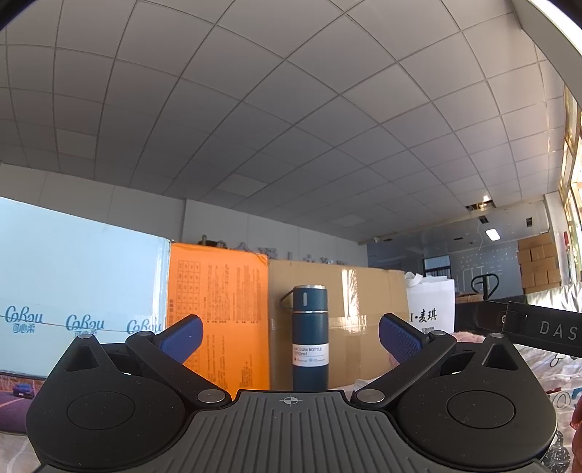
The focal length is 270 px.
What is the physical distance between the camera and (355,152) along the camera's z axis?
2.815 meters

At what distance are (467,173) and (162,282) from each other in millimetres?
3802

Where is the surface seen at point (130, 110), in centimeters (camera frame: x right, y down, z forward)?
(-148.9, -128.1, 192.6)

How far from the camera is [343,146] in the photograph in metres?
2.723

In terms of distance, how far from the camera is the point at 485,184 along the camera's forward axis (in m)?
3.184

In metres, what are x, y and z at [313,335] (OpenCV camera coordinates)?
(0.035, 0.144, 0.441)

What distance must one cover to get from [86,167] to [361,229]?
16.124ft

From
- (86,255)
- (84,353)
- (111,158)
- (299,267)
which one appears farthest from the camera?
(111,158)

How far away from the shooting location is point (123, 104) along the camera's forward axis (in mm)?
1840

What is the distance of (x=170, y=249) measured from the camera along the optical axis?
0.367m

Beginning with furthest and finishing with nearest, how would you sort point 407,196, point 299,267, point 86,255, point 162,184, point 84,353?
point 407,196, point 162,184, point 299,267, point 86,255, point 84,353

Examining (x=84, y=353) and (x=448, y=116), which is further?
(x=448, y=116)

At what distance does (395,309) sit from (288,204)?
3.697m

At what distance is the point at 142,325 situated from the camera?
1.011 ft

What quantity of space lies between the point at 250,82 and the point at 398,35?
117.2 centimetres

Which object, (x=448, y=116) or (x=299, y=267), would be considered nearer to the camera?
(x=299, y=267)

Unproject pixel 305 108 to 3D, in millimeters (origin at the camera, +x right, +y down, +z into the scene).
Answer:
(113, -1233, 2145)

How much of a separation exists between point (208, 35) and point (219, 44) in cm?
11.3

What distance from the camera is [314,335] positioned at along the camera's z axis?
0.442 meters

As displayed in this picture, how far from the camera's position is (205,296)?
1.406 ft

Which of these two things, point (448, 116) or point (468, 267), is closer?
point (448, 116)

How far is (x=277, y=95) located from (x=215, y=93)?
514 millimetres

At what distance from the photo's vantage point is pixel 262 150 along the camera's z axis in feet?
9.163
